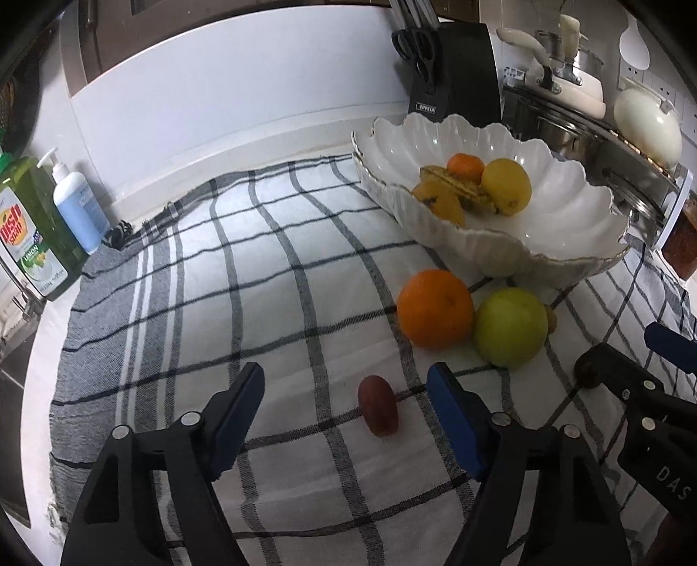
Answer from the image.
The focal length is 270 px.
the red fruit, width
2.0 cm

How far back from the lens is the red fruit?
12.7 cm

